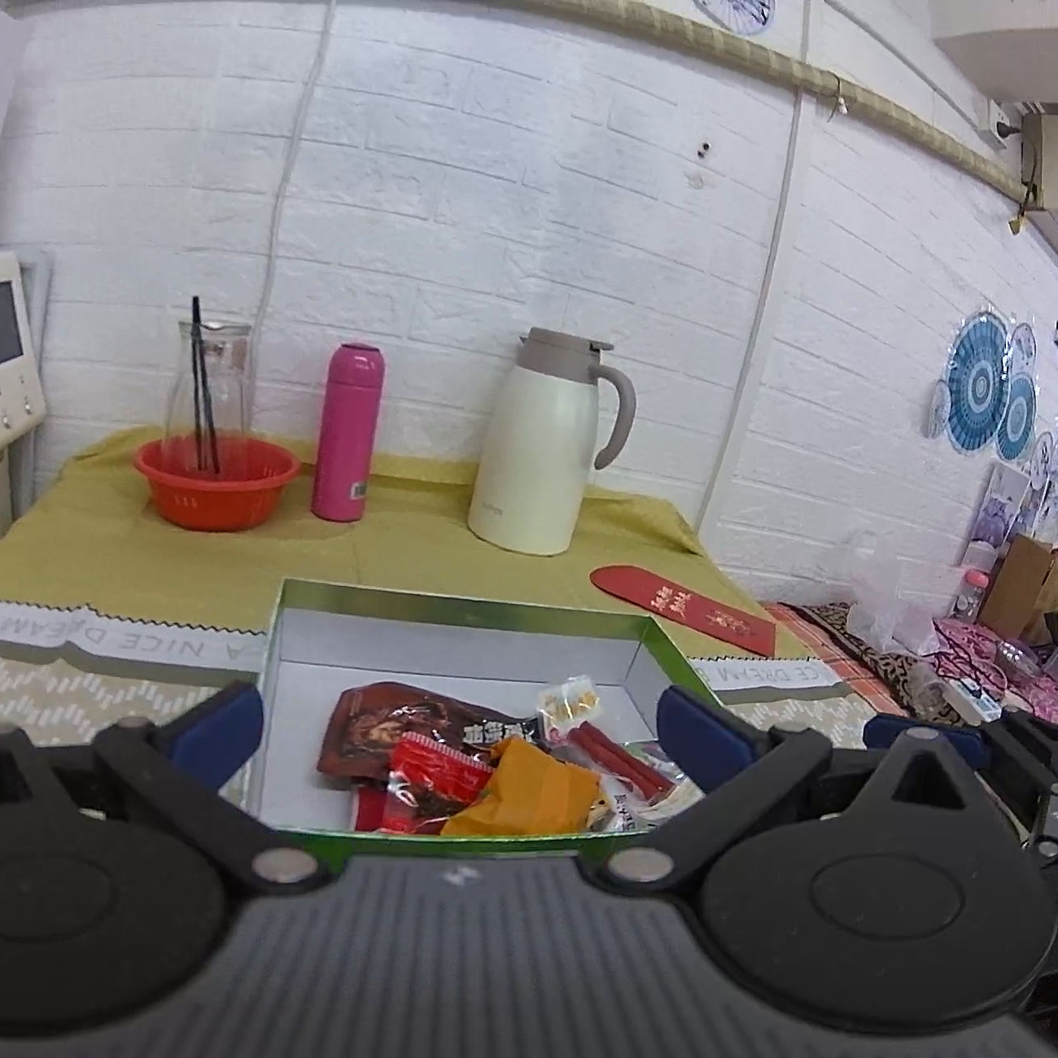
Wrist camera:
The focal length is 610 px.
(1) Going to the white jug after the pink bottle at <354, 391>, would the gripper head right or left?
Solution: Right
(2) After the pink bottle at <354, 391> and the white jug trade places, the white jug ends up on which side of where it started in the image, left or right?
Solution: Left
